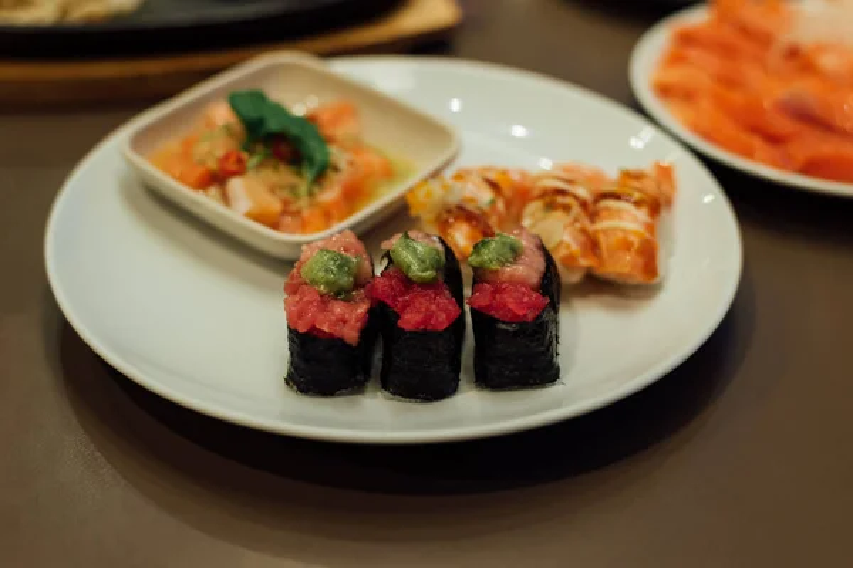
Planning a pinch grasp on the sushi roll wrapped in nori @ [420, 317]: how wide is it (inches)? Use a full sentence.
Width-wise, the sushi roll wrapped in nori @ [420, 317] comes in at 1.1 in.
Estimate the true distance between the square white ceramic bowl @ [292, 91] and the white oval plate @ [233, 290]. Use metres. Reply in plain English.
Straight-line distance, the square white ceramic bowl @ [292, 91] to the white oval plate @ [233, 290]: 0.142 m.
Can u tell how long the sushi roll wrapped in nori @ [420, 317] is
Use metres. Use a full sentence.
The span of the sushi roll wrapped in nori @ [420, 317] along its longest direction is 0.055 m.
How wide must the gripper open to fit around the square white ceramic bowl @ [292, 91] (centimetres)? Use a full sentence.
The true width of the square white ceramic bowl @ [292, 91] is 8.8 cm.
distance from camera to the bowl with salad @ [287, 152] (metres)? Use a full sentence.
Relative to the camera, the bowl with salad @ [287, 152] sits at a depth of 0.513 m.
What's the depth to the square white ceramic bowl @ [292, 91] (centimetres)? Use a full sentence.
The square white ceramic bowl @ [292, 91] appears at a camera distance of 56.7 cm.
